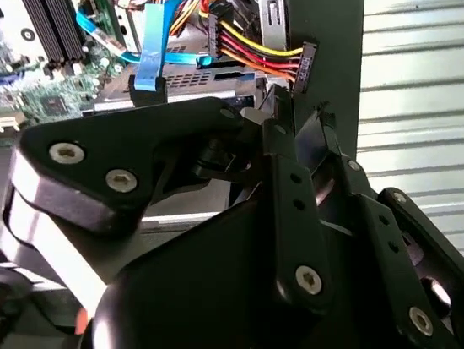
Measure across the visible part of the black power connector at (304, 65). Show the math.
Actual span ~ 2.3 cm
Edges: (298, 92), (310, 43)
Span in the image = sqrt((310 - 298)**2 + (92 - 43)**2) = 50 px
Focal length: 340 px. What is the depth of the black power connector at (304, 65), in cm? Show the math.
Depth = focal length * actual span / span in the image = 340 * 2.3 / 50 = 15.6 cm
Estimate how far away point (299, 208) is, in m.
0.086
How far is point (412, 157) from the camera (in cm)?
41.1
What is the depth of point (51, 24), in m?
0.298
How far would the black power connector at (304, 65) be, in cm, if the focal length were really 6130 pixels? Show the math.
Depth = focal length * actual span / span in the image = 6130 * 2.3 / 50 = 282.0 cm
